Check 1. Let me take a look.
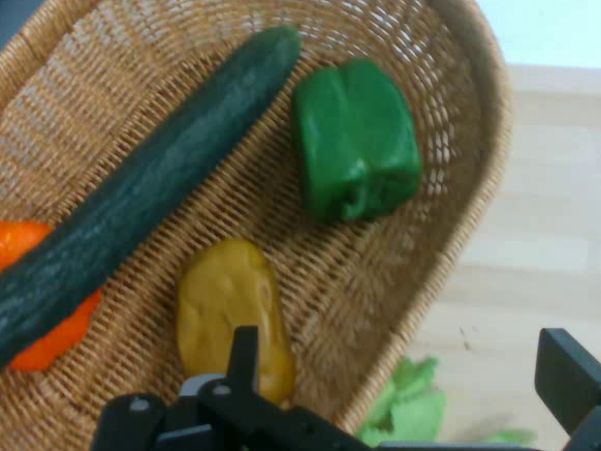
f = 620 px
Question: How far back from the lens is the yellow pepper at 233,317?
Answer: Approx. 30.4 centimetres

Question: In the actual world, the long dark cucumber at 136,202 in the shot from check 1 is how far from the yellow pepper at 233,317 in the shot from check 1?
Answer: Approx. 7.5 centimetres

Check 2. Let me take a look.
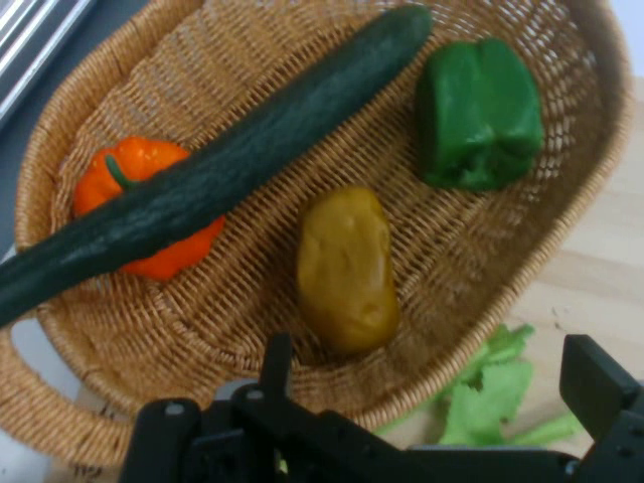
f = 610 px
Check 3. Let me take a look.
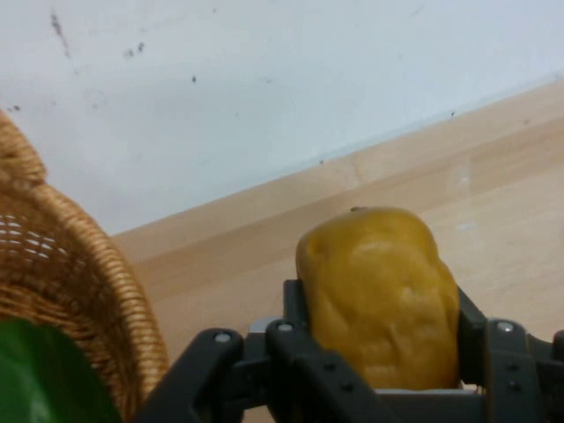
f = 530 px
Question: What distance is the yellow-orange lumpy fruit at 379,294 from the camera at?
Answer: Approx. 14.7 centimetres

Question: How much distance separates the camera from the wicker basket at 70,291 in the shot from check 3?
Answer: Approx. 26.5 centimetres

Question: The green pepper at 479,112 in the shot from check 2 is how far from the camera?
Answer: Approx. 33.3 centimetres

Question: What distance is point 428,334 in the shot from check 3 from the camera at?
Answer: Approx. 14.5 centimetres

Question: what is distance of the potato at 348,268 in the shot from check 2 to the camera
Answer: Approx. 31.6 centimetres

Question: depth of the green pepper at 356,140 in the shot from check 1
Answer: Approx. 31.9 centimetres

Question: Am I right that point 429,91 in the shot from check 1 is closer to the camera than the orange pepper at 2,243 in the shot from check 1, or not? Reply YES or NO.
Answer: NO

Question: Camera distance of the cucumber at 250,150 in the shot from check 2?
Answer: Approx. 31.9 centimetres

